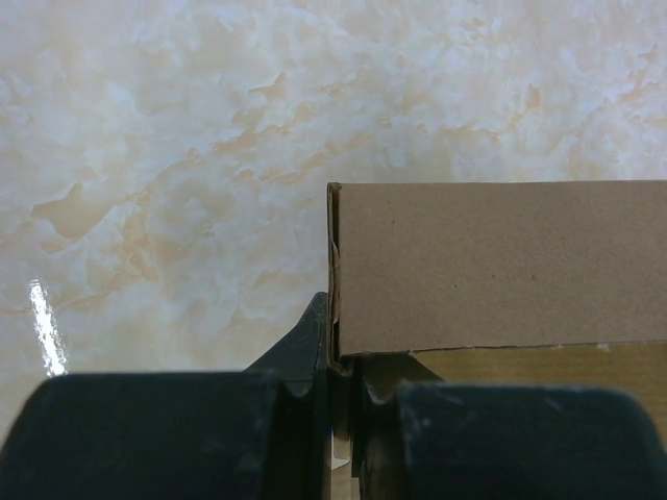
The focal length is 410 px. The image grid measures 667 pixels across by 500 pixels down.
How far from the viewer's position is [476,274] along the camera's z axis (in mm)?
87

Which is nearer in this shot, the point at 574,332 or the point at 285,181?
the point at 574,332

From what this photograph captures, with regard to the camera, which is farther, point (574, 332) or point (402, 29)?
point (402, 29)

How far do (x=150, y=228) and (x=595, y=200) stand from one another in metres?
0.240

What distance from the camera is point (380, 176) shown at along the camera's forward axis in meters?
0.297

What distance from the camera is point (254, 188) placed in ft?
0.895

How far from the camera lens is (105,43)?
24.8cm

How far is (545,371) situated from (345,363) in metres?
0.108

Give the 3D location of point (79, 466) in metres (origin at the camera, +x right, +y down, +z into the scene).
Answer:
(-0.019, 0.016, 0.030)

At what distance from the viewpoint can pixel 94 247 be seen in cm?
24.7

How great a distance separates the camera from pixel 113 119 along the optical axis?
24.9 centimetres

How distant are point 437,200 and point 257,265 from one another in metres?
0.190

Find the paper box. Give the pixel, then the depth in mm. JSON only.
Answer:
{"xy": [501, 266], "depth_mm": 88}

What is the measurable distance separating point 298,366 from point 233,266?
0.198 m

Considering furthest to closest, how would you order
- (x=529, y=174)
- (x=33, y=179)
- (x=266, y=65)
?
(x=529, y=174), (x=266, y=65), (x=33, y=179)

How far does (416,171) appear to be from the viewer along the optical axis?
1.000 feet

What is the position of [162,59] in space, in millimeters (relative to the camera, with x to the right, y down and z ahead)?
(-113, -122, 257)

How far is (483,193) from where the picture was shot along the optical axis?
103 mm
